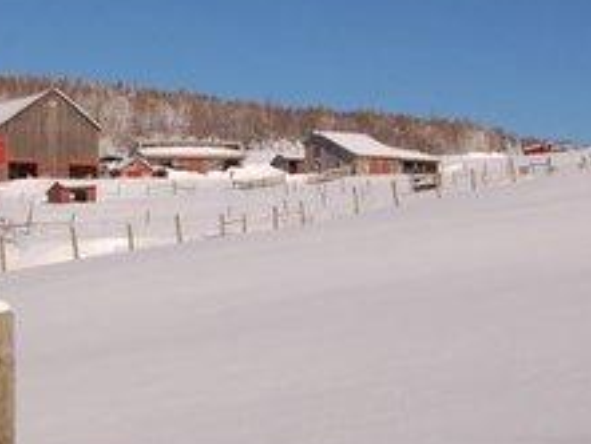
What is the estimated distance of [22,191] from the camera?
234 ft

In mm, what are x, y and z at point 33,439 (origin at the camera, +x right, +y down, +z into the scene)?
(-2028, 1688, 9282)

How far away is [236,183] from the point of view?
3103 inches

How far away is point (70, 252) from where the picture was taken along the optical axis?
42.7 metres

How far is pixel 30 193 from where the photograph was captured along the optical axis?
70.2m

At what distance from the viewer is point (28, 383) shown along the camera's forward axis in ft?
40.6

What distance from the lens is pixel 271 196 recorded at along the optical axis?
208 feet

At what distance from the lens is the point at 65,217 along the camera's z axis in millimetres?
55092

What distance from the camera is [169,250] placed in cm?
2887
